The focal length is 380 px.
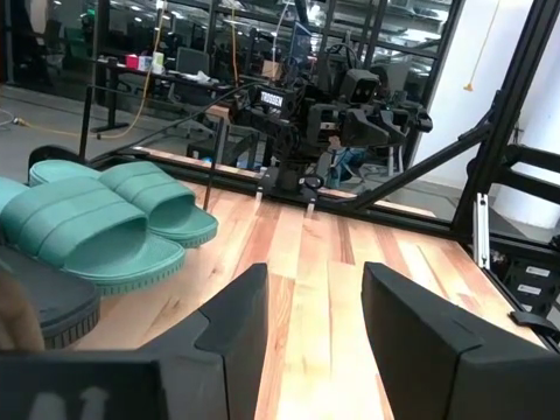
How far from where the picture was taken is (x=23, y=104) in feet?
15.304

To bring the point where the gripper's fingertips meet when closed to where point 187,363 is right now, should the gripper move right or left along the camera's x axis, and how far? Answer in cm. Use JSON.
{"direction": "left", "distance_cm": 2.1}

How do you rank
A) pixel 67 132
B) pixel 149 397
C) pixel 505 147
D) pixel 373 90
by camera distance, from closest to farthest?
pixel 149 397, pixel 373 90, pixel 505 147, pixel 67 132

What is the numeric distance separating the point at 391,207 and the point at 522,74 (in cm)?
34.3

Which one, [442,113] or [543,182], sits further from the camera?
[442,113]

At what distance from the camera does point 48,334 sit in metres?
0.231

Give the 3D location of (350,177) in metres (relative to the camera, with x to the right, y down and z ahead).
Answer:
(0.721, -0.325, 3.852)

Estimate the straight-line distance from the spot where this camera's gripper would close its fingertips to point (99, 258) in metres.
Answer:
0.271

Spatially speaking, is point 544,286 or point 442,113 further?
point 442,113

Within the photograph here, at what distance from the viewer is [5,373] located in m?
0.035

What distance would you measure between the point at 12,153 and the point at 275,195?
328.1 centimetres

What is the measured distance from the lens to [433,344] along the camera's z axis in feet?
0.216

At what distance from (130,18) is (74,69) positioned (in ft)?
3.626

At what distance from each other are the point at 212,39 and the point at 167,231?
4420mm

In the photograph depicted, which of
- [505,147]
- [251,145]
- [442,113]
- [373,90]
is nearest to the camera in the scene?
[373,90]

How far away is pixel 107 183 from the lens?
0.403 m

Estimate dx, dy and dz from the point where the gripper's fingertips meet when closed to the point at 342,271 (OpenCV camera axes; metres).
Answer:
(0.079, 0.068, 0.435)

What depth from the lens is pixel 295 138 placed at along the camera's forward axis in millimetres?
703

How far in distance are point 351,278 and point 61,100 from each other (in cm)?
571.8

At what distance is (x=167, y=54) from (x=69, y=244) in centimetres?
459.4

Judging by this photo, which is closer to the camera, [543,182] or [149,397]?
[149,397]

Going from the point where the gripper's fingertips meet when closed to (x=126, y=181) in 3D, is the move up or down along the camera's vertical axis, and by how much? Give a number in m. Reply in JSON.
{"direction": "up", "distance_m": 0.051}

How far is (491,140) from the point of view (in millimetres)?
704

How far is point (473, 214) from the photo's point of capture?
29.39 inches

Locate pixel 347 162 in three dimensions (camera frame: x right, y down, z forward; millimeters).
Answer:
(674, -471, 3785)

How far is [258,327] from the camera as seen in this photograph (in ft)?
0.265

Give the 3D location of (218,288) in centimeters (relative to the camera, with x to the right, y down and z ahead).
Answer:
(-7.1, 9.1, 43.7)
